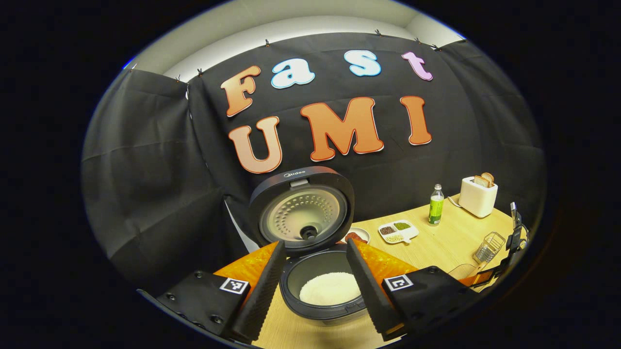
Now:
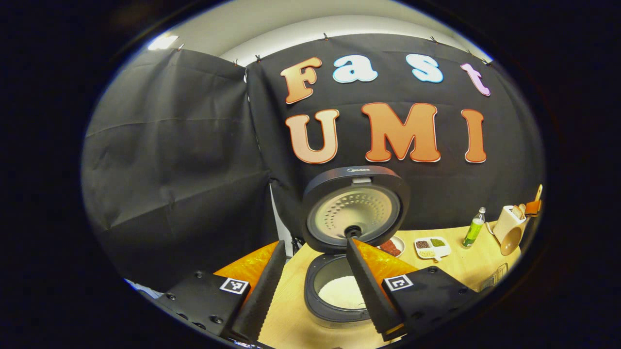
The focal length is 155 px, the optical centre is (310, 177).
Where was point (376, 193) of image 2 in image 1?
[318, 192]
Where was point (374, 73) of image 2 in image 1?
[312, 75]
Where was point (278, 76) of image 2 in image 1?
[218, 89]
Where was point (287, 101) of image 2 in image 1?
[228, 114]
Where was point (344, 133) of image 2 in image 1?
[286, 138]
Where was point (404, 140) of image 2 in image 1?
[346, 136]
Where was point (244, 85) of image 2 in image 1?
[185, 102]
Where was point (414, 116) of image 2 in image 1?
[352, 111]
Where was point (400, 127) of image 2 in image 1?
[339, 123]
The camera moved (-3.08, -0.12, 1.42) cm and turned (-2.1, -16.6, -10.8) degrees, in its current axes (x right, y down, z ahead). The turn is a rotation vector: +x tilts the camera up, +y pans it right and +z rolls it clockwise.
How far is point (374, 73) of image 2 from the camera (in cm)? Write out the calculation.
Match in image 1: (312, 75)
Lens distortion: too large to triangulate
Depth by eye ≈ 57.5 cm
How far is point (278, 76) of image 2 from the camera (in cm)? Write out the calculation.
Match in image 1: (218, 89)
Lens distortion: too large to triangulate
Depth by eye ≈ 81.8 cm
